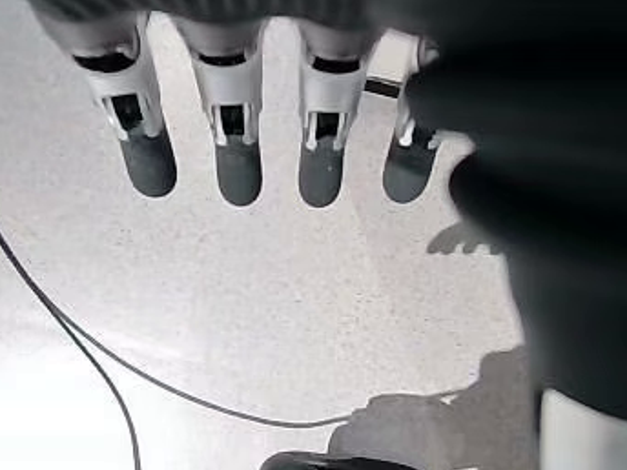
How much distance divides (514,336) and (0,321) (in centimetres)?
59.5

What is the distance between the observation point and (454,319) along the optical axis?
666 millimetres

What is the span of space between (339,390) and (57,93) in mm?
487

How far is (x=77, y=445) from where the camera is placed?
1.868 feet

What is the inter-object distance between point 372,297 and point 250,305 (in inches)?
5.72

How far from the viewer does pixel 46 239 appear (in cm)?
63.9

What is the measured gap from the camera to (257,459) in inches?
23.18

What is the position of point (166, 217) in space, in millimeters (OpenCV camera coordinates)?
(-174, -20, 664)

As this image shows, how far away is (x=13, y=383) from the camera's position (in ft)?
1.92

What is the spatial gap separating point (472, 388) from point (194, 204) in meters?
0.39

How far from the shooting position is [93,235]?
646mm

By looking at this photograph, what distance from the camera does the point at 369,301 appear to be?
2.173 feet

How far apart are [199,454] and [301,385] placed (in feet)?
0.46

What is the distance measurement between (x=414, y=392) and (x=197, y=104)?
1.417 ft

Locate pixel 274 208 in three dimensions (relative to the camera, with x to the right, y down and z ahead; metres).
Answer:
(-0.048, -0.030, 0.683)

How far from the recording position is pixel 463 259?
68.9cm

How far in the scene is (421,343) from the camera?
0.65 metres

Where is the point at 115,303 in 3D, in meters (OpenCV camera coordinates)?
(-0.228, 0.077, 0.624)
